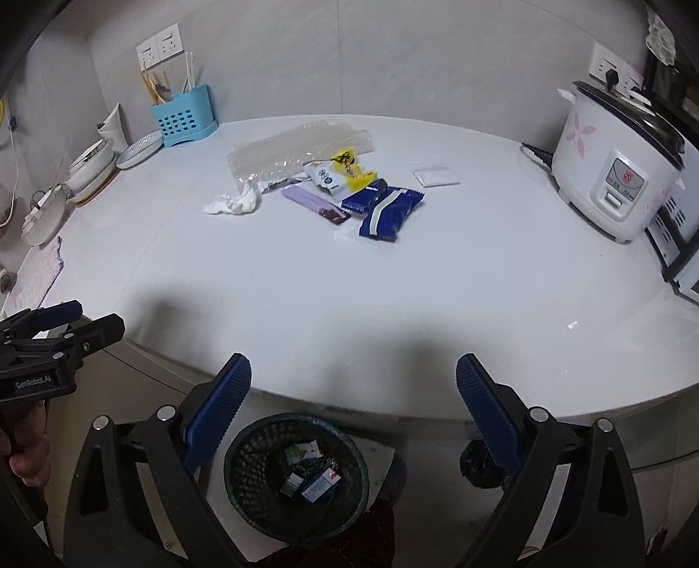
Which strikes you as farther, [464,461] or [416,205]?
[464,461]

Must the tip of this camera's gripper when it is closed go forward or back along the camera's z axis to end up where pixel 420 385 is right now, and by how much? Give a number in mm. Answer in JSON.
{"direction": "forward", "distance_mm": 72}

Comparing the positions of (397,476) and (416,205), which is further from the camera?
(397,476)

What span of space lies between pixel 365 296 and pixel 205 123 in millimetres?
588

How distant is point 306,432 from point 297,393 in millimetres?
425

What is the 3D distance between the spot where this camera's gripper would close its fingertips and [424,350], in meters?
0.107

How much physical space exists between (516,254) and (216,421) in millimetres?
321

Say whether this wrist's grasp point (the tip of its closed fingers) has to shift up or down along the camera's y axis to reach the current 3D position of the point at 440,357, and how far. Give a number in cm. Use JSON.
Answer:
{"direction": "down", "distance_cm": 2.5}

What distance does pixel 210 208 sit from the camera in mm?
325

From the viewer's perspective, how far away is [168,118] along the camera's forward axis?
1.436 ft

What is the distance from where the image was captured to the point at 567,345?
0.210 meters

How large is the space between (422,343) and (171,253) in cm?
31.7

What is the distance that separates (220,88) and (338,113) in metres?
0.303

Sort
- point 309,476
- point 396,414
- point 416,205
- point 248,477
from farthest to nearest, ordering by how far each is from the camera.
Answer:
point 309,476 > point 248,477 > point 416,205 > point 396,414

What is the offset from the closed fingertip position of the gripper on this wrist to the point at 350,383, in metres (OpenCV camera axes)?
(-0.006, 0.042, 0.075)

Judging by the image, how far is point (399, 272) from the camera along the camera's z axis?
26.3 cm

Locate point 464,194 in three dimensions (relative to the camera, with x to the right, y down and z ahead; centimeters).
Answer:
(14.9, -12.4, 33.7)

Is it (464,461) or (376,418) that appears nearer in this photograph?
(376,418)

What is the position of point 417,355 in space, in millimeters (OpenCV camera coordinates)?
(51, 59, 216)

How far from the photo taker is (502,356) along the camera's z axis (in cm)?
21.1

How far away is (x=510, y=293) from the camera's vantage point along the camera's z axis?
0.809 ft

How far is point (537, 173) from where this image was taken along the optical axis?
1.279ft

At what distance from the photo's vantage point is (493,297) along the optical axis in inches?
9.64

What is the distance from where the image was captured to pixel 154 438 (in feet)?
0.165

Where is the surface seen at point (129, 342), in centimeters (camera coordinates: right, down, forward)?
(-26.1, 6.6, 22.2)

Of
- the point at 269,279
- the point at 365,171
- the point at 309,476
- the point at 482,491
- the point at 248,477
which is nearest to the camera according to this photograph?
the point at 269,279

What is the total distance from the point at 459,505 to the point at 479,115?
1221 millimetres
